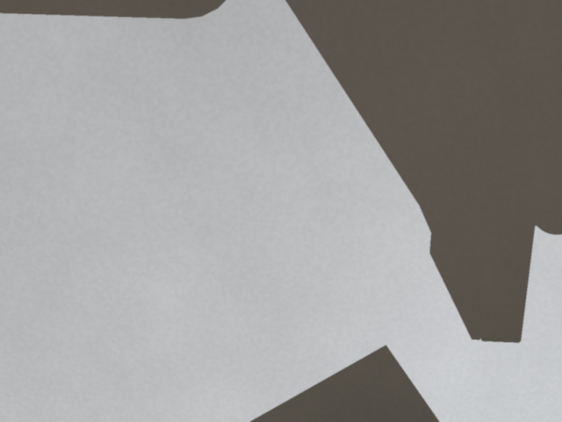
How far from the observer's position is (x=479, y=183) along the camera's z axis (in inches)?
3.89

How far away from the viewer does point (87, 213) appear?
0.345ft

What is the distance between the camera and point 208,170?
0.102 m

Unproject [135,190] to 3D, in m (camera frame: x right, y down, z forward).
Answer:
(-0.023, -0.003, 0.103)

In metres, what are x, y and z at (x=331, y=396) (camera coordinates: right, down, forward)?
(0.009, 0.032, 0.112)

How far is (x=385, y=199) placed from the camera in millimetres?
101

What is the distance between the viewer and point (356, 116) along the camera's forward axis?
9.7 cm

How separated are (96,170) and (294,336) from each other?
0.041 metres

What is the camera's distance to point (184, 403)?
0.114 metres

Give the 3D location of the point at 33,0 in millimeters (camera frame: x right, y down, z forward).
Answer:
(-36, -30, 96)

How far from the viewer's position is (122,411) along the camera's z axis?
0.116m

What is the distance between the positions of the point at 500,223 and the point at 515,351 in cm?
2.2

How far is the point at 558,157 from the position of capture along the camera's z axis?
0.097m

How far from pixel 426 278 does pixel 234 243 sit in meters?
0.031

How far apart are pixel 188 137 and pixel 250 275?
0.079ft

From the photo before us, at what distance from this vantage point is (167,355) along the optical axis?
112 mm
